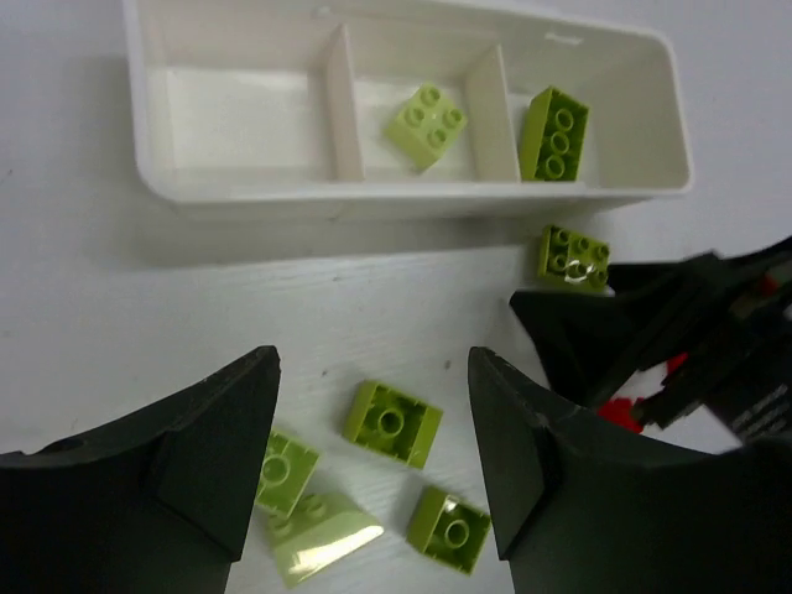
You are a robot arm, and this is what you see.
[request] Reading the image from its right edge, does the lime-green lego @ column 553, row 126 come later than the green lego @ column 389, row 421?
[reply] no
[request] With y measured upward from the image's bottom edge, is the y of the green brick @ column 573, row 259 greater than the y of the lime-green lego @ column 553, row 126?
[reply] no
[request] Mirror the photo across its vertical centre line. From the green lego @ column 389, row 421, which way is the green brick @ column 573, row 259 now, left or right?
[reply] left
